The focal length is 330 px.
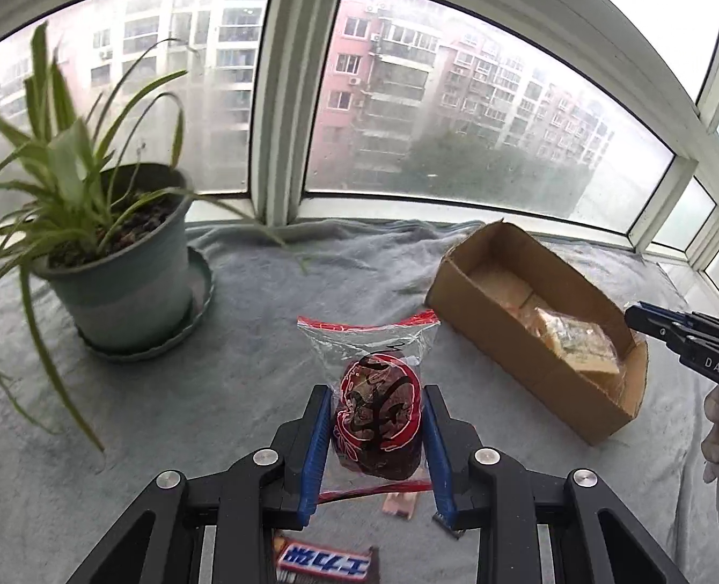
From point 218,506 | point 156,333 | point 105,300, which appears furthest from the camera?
point 156,333

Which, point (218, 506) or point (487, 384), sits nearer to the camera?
point (218, 506)

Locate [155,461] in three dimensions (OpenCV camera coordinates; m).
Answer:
(-0.146, 0.117, 0.178)

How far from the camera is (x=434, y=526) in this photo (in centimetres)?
18.5

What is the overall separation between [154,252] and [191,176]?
8.25 inches

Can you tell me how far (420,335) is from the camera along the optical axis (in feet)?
0.458

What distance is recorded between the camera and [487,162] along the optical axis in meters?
0.439

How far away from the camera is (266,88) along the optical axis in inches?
10.42

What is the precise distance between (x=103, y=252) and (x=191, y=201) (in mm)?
77

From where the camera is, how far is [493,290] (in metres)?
0.377

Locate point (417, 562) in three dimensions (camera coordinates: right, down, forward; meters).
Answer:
(0.037, 0.181, 0.164)

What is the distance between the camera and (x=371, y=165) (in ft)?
1.336

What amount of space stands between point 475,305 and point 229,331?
0.221 metres

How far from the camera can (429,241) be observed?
0.418 metres

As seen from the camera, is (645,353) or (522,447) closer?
(522,447)

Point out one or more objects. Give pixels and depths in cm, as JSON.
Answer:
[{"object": "potted plant", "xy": [115, 275], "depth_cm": 16.6}, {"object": "red-and-dark snack", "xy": [378, 415], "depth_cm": 9.3}]

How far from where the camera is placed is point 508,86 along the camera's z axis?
1.142ft

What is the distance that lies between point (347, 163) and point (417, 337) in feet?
1.045
